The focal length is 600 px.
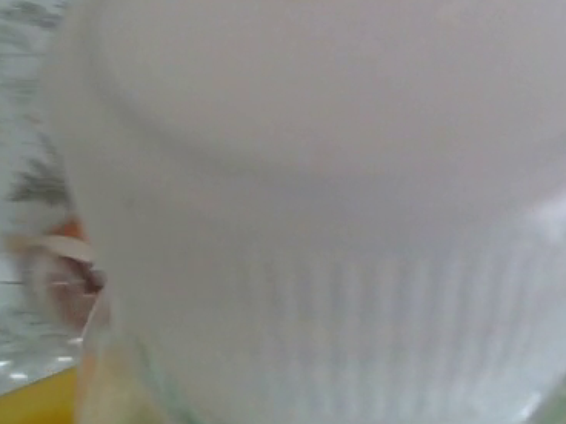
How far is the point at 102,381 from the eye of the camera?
0.264 ft

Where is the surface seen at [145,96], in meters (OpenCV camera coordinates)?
(-0.015, -0.012, 0.065)

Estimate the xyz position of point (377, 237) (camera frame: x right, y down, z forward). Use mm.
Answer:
(9, 2, 55)

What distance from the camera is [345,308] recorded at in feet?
0.19

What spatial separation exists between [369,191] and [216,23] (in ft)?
0.10

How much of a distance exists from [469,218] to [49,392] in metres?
0.06

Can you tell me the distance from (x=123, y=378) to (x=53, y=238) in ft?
0.89

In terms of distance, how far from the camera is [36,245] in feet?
1.10

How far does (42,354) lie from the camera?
364mm

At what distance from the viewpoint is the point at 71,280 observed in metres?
0.33

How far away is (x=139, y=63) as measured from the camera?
2.68 inches

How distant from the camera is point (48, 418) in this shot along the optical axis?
0.08 meters

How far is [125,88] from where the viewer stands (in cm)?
6.6

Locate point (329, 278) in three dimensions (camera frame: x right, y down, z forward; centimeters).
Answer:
(0.4, 0.6, 5.7)

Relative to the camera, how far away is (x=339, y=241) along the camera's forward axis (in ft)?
0.18
